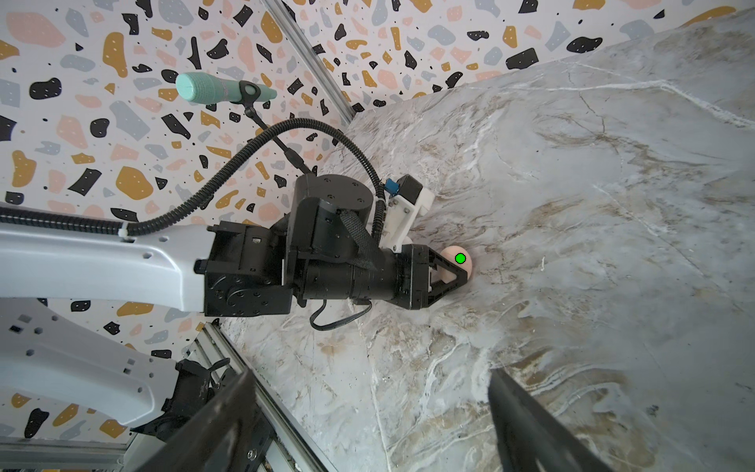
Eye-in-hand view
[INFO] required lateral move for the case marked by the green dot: right
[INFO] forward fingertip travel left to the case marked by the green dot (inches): 9
